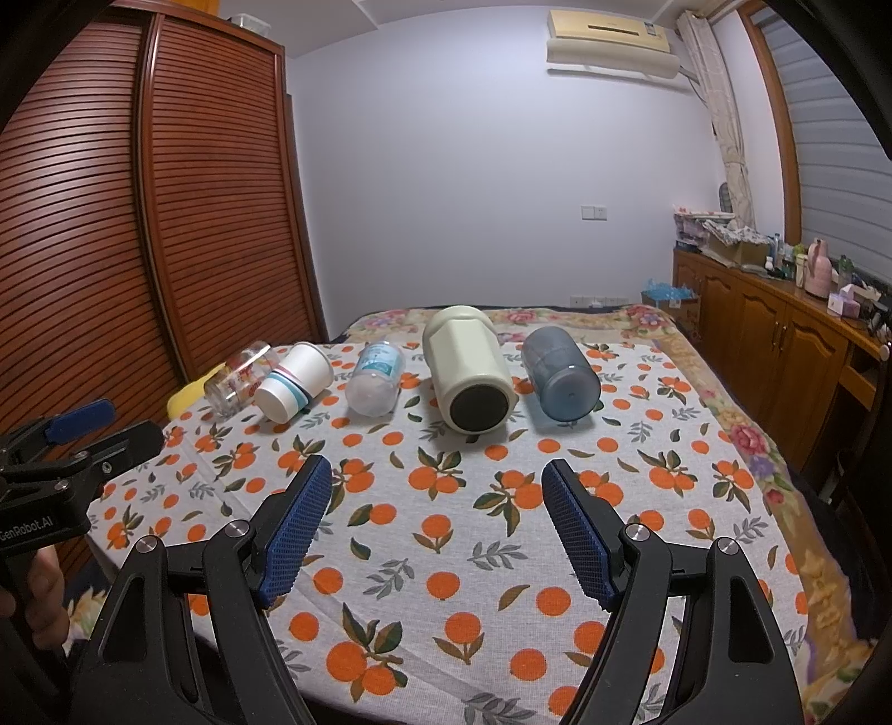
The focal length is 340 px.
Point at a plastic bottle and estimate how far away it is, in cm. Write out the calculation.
Location: (373, 386)
Opposite edges: (353, 370), (398, 386)
Span in the image = √((398 − 353)² + (386 − 370)²) = 48 px
Real span ≈ 5.0 cm
Distance = focal length × real span / span in the image = 340 × 5.0 / 48 = 35.4 cm
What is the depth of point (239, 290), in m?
0.980
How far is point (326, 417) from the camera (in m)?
0.370
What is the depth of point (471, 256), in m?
2.168
